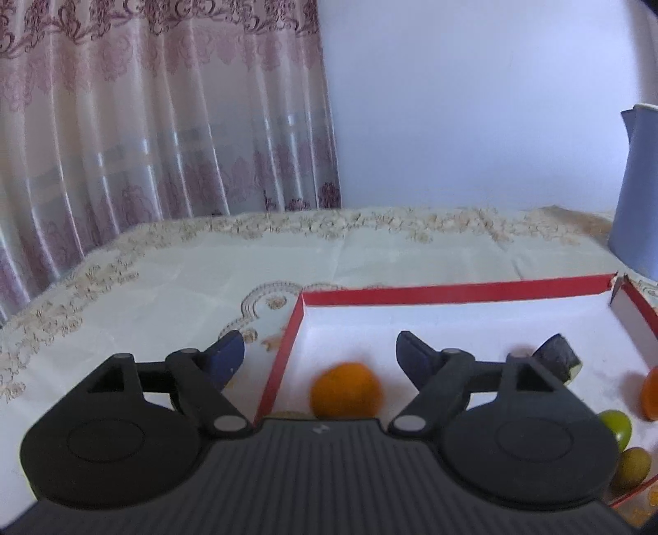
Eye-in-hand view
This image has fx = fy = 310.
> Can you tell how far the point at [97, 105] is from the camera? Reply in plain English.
Measured from the camera, the point at [97, 105] is 538 millimeters away.
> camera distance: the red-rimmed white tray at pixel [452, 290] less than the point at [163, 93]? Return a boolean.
true
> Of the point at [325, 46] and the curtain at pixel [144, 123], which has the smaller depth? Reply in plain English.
Of the point at [325, 46] and the curtain at pixel [144, 123], nearest the camera position is the curtain at pixel [144, 123].
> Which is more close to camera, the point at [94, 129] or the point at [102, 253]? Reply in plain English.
Comparing how far the point at [94, 129] and the point at [102, 253] are from the camera, the nearer is the point at [102, 253].
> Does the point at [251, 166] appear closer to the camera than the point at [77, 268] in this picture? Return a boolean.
false
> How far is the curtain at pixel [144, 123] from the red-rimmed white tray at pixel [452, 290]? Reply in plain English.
From the curtain at pixel [144, 123] to the red-rimmed white tray at pixel [452, 290] it is 768 millimeters.
